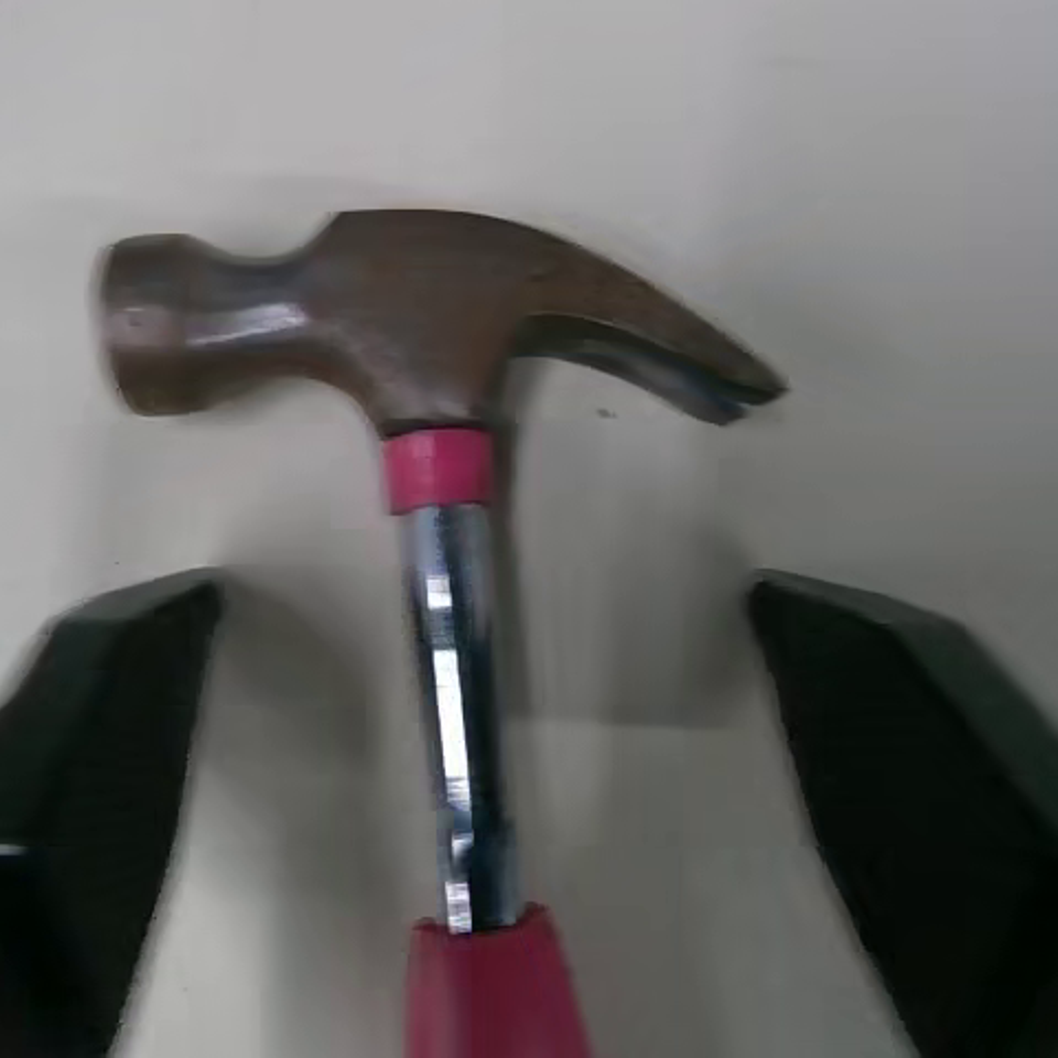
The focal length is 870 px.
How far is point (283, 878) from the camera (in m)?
0.095
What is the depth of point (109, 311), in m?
0.090
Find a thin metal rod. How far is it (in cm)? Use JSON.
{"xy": [448, 538], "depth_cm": 9.2}
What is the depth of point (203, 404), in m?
0.096
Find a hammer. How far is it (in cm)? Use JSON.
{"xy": [408, 307], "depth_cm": 9.0}
